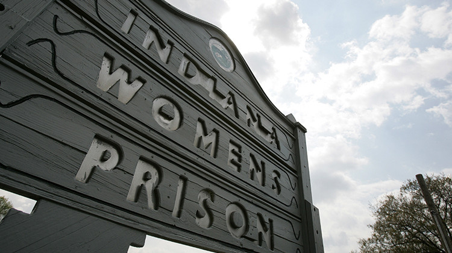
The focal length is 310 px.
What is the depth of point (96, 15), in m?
1.244
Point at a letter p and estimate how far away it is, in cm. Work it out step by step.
Location: (98, 159)
Edge pixels: (76, 179), (113, 145)
Apparent span = √((113 − 76)² + (179 − 145)²) = 50 px
Physical span ≈ 17.2 cm
Distance = focal length × physical span ÷ apparent span = 310 × 17.2 ÷ 50 = 106.6 cm
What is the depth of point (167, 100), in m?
1.382
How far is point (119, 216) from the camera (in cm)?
101.5
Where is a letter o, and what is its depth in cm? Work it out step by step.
Location: (232, 224)
Edge pixels: (233, 203), (239, 237)
Apparent span = √((239 − 233)² + (237 − 203)²) = 35 px
Physical span ≈ 16.0 cm
Distance = focal length × physical span ÷ apparent span = 310 × 16.0 ÷ 35 = 141.7 cm
